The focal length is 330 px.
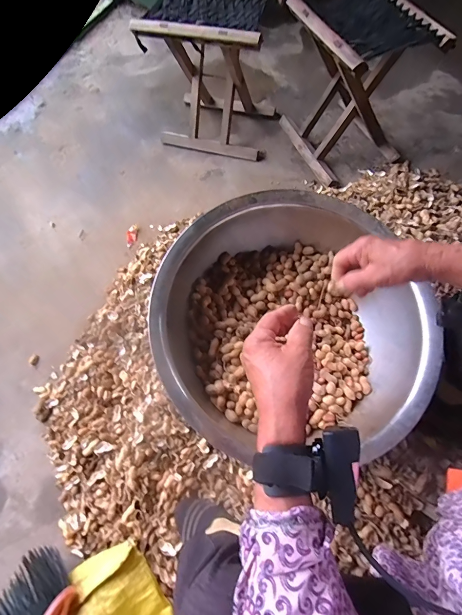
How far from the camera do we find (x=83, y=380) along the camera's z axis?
2.439 feet

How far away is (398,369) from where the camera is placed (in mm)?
562

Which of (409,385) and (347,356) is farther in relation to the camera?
(347,356)

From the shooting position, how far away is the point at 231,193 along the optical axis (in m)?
0.964

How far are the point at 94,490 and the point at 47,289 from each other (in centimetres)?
51.0

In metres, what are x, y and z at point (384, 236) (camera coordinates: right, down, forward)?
(0.269, -0.125, 0.579)

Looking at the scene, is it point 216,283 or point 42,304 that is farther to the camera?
point 42,304

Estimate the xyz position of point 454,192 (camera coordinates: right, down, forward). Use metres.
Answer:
(0.569, -0.293, 0.835)

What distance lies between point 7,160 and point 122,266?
56.9cm

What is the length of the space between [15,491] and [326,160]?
112.9 centimetres

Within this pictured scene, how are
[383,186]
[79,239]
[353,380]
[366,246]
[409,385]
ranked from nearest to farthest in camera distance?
[366,246]
[409,385]
[353,380]
[383,186]
[79,239]

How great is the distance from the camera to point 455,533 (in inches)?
12.04

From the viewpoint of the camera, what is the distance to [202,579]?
11.40 inches

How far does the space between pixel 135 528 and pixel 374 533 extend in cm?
43.1

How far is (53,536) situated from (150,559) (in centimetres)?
20.5

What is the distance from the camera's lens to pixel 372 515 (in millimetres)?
597

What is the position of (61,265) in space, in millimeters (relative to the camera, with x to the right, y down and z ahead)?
(-457, -114, 899)

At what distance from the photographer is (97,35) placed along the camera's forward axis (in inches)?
49.07

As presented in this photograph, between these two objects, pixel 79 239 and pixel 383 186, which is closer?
pixel 383 186

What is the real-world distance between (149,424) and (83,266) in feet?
1.518

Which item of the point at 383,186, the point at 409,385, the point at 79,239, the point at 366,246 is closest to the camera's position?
the point at 366,246

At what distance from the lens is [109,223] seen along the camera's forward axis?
93.9cm

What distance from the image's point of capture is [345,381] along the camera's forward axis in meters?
0.590
